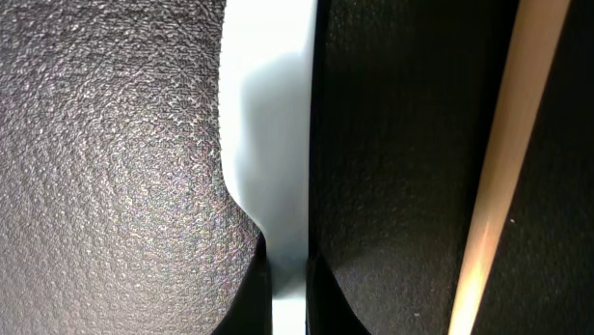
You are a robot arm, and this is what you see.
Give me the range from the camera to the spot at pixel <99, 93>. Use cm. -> 7.4 cm
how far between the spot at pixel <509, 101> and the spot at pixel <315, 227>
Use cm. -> 5.9 cm
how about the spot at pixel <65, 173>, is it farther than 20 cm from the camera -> No
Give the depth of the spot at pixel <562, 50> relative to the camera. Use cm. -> 7.1 cm
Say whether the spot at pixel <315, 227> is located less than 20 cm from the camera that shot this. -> Yes
